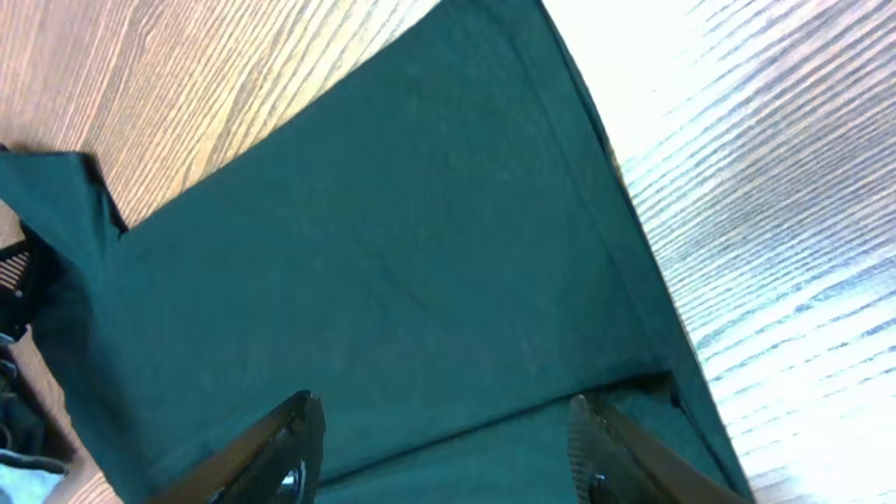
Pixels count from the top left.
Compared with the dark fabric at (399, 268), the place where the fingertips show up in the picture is lower.
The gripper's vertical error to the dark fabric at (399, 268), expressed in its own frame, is 5.8 cm down.
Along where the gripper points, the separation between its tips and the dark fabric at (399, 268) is 18.5 cm.
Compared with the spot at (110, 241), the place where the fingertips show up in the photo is lower.
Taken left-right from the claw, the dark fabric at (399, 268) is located 2.9 cm to the left.
